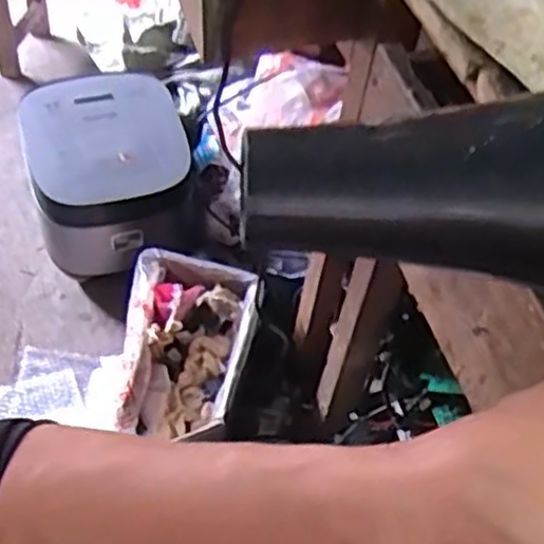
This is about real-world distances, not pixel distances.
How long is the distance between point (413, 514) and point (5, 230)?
4.121ft

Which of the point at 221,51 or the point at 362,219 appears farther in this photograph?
the point at 221,51

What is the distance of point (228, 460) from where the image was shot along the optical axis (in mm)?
271

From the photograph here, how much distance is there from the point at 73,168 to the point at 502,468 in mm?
1052

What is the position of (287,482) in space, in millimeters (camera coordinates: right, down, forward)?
(5, 68, 248)

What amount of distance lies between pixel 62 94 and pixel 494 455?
1.163 meters

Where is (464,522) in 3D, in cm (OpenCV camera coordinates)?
(5.4, 7.0, 21.6)

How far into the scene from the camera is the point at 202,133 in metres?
1.387

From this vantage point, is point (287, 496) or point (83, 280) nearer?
point (287, 496)

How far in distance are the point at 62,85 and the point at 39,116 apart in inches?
2.88

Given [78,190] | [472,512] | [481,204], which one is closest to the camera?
[472,512]

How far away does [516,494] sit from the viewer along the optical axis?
0.212 meters

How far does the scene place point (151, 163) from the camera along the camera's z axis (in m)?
1.190

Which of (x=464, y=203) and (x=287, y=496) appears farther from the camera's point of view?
(x=464, y=203)

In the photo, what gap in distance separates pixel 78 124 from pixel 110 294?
281 mm

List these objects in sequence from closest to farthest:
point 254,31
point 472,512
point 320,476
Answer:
point 472,512
point 320,476
point 254,31

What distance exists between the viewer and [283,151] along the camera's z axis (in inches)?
11.03

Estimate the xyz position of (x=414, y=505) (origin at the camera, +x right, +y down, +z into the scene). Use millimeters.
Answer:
(41, 67, 222)

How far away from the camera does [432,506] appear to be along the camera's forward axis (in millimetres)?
219

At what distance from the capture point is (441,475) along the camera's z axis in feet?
0.723

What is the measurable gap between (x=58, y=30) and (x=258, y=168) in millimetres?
1627

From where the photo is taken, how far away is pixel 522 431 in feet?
0.744

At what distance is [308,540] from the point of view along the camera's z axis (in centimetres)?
24.1
